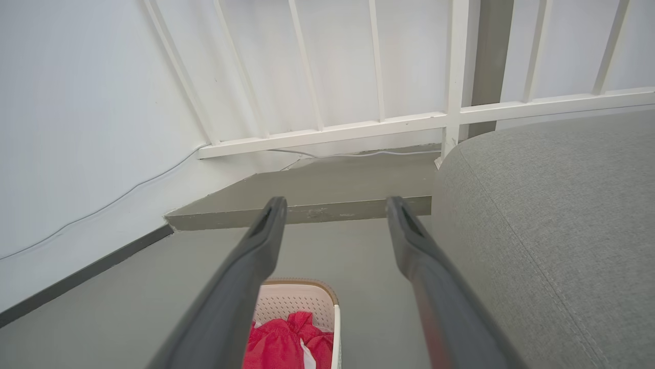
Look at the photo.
<question>For my depth test, please say which of the surface at (183, 54) and the basket at (302, 300) is the farther object.</question>
<answer>the surface at (183, 54)</answer>
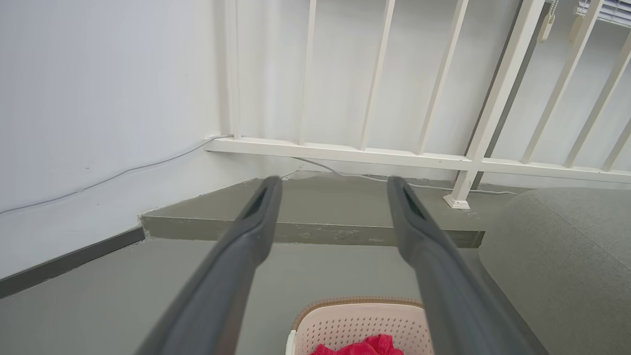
<question>For my depth test, please say which of the surface at (572, 260) and the white railing at (466, 162) is the farther object.</question>
<answer>the white railing at (466, 162)</answer>
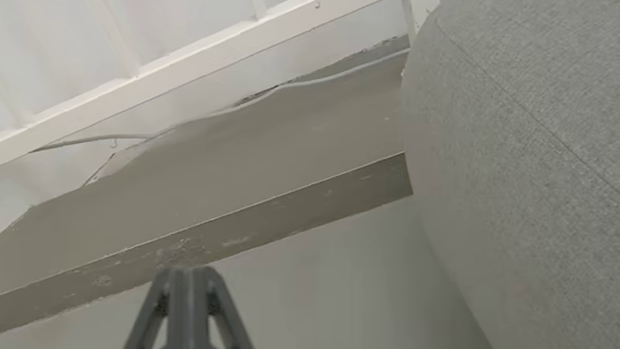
<question>For my depth test, please say which of the surface at (101, 215) and the surface at (619, 100) is the farther object.</question>
<answer>the surface at (101, 215)</answer>
